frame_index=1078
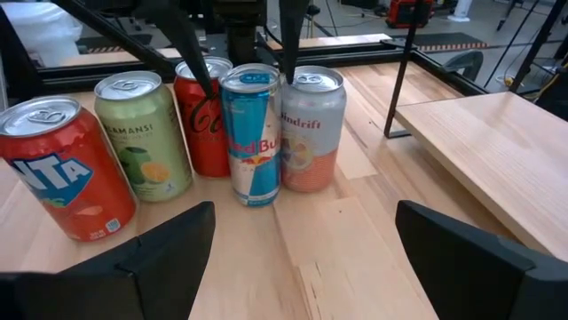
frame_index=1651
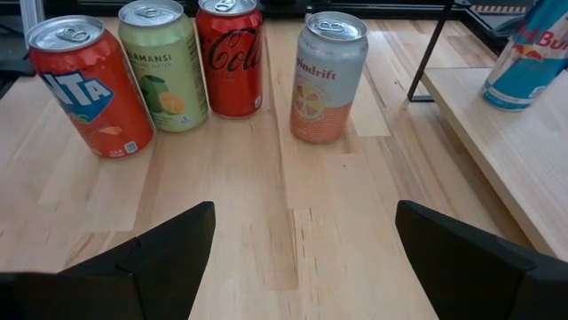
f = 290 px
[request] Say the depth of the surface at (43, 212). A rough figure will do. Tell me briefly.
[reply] 26cm from the camera.
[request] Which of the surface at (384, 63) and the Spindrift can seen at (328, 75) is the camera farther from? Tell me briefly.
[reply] Farther: the surface at (384, 63)
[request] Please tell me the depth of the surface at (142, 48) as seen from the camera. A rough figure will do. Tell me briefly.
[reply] The depth is 25cm.
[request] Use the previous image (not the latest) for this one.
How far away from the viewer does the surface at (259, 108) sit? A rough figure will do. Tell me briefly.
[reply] It's 23cm away.
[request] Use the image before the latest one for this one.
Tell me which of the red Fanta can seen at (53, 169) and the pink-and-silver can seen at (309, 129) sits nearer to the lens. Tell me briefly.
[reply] The red Fanta can is closest.
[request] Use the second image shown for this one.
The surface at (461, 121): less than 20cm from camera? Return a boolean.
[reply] false
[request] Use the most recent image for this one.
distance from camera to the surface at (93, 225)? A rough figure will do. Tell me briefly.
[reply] About 25cm.
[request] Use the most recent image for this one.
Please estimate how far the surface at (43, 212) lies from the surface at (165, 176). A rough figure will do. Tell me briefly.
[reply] About 11cm.
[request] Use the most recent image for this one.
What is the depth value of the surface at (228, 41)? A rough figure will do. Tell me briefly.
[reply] It's roughly 27cm from the lens.
